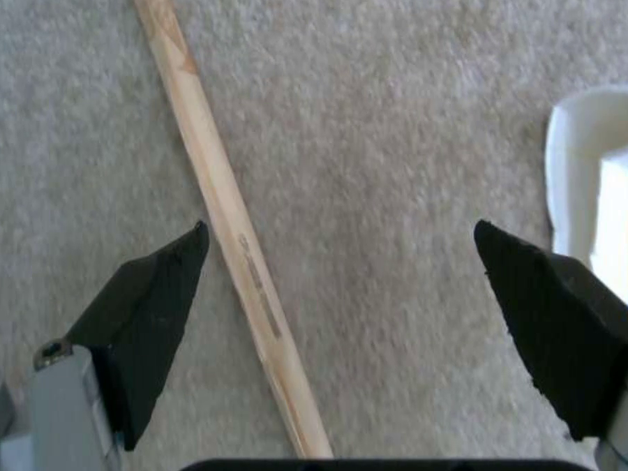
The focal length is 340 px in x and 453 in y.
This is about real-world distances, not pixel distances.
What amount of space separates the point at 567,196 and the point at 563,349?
128 mm

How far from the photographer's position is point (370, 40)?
0.176 m

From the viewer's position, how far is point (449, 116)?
0.587 feet

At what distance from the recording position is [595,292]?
3.24 inches

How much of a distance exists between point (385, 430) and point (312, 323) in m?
0.049

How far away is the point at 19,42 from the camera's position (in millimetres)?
145

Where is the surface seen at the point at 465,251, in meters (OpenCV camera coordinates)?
(0.077, 0.006, 0.170)

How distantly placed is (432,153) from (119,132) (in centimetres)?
14.9

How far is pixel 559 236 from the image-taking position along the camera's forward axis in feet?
0.588

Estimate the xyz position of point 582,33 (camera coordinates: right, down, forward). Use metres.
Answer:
(0.166, -0.094, 0.205)

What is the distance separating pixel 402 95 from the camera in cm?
17.5

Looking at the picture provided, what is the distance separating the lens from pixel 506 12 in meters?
0.195

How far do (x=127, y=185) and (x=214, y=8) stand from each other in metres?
0.075

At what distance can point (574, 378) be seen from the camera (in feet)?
0.269

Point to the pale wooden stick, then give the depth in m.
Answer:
[232,244], 0.144 m
